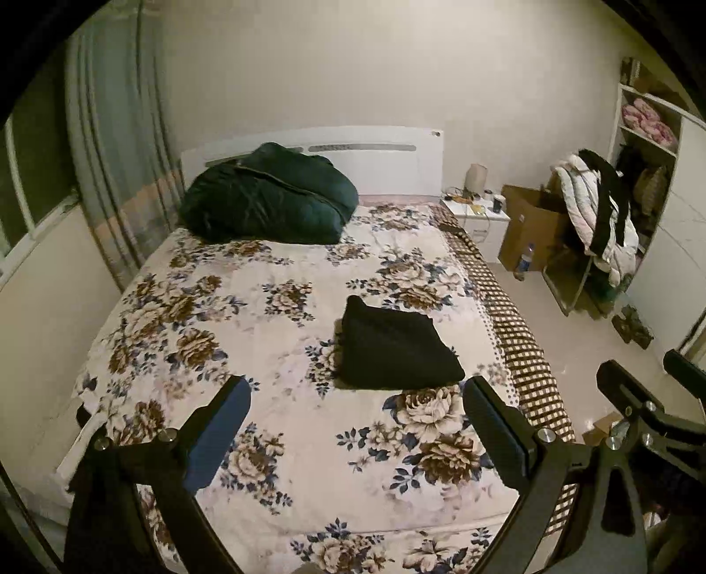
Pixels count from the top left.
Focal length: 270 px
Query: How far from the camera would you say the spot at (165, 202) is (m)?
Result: roughly 1.398 m
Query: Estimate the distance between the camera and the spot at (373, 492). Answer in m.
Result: roughly 0.475 m
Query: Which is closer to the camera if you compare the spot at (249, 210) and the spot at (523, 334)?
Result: the spot at (523, 334)
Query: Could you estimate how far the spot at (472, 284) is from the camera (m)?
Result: roughly 0.976 m
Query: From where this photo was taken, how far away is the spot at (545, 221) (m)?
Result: roughly 1.466 m
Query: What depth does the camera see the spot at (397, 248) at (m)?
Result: roughly 1.164 m
